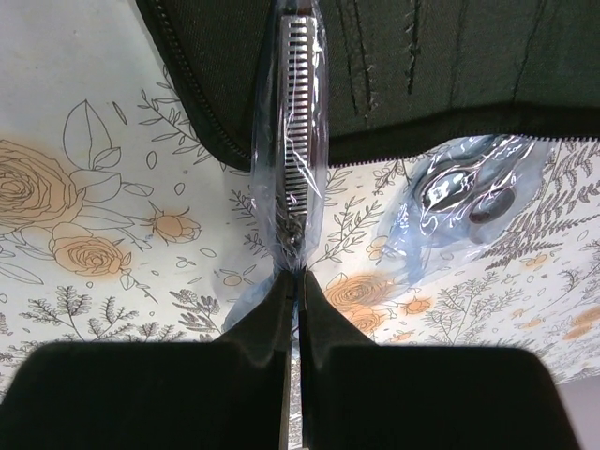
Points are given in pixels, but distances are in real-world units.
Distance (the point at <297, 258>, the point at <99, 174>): 7.6 centimetres.
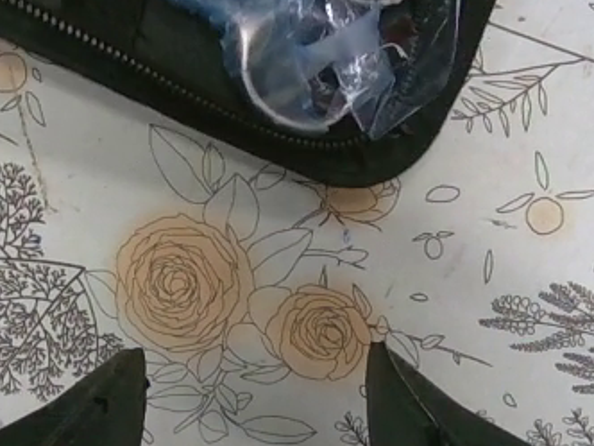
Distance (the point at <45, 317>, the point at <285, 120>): 9.6 centimetres.
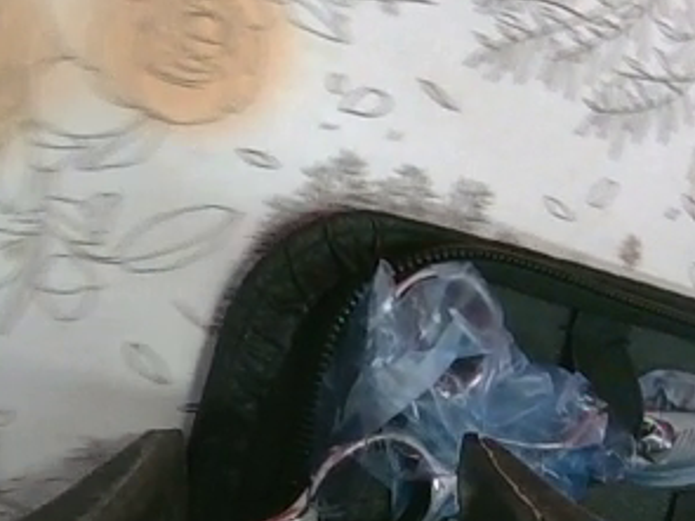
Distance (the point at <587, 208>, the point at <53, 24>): 10.9 centimetres.
